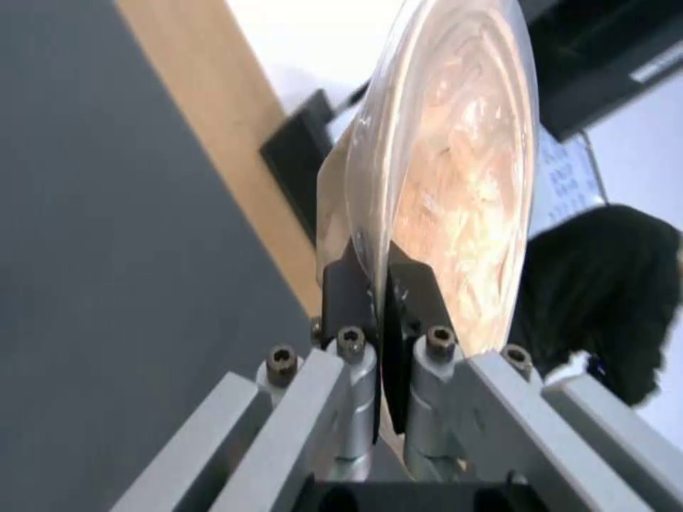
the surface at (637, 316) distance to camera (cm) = 102.3
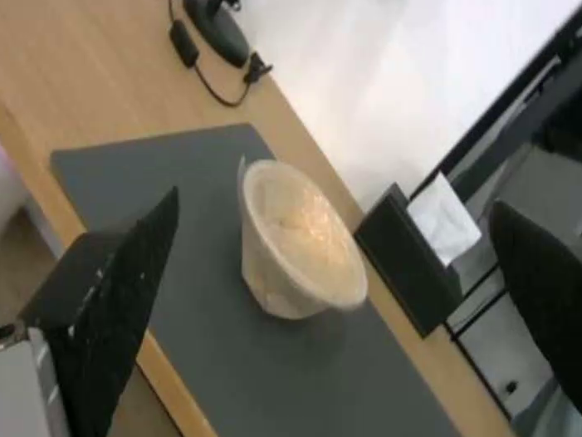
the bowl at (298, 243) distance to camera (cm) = 49.3
